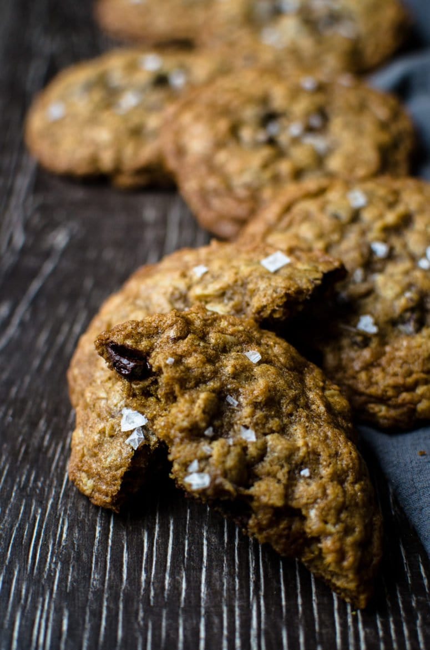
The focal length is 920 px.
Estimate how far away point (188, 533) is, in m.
0.216
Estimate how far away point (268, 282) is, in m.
0.221
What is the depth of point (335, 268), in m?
0.226
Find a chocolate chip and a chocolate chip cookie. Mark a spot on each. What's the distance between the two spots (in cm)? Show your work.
Chocolate chip: at (129, 362), depth ≈ 20.3 cm
Chocolate chip cookie: at (254, 438), depth ≈ 20.0 cm
Offset across the image ≈ 3.2 cm
Depth offset = 20.3 − 20.0 = 0.3 cm
Total distance = √(offset across the image² + depth offset²) = √(3.2² + 0.3²) = 3.2 cm
